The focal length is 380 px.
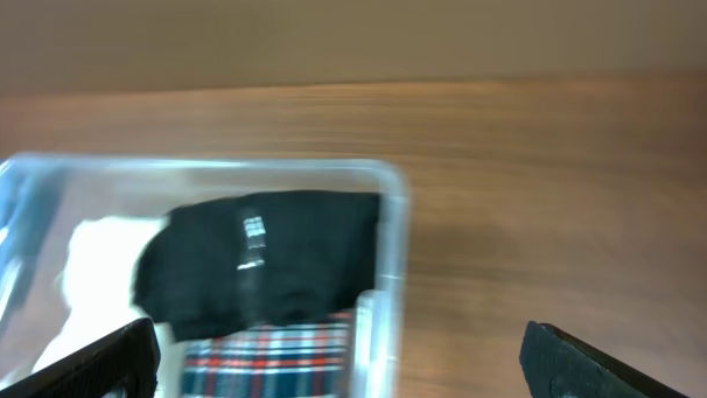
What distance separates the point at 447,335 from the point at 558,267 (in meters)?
0.125

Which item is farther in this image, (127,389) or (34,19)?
(34,19)

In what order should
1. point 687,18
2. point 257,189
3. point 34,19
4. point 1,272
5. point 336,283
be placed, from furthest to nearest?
1. point 1,272
2. point 34,19
3. point 687,18
4. point 257,189
5. point 336,283

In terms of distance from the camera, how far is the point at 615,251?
1.186 ft

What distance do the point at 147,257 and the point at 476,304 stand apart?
312 mm

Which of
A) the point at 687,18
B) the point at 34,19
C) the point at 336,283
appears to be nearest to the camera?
the point at 336,283

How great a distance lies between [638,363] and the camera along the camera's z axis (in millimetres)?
328

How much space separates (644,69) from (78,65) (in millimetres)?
681

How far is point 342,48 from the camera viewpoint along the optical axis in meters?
0.419

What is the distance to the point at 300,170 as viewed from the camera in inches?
11.65

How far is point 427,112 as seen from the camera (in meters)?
0.444

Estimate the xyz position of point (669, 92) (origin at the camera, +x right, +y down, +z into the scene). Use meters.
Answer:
(0.338, -0.114, 0.405)

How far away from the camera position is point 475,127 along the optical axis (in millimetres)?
428

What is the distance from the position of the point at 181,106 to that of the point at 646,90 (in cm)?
56.1

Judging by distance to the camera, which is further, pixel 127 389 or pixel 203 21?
pixel 203 21

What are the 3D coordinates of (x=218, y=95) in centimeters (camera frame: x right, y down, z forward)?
(-18.1, -14.0, 50.6)

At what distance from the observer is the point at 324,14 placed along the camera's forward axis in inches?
14.71

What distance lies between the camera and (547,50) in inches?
15.74

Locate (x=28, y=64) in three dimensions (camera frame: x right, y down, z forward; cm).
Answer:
(-42.7, -17.6, 48.7)

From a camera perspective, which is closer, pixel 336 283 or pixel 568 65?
pixel 336 283

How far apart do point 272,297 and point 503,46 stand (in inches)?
13.42

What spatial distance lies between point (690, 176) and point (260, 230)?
0.414 meters

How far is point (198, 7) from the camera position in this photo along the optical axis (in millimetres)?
375
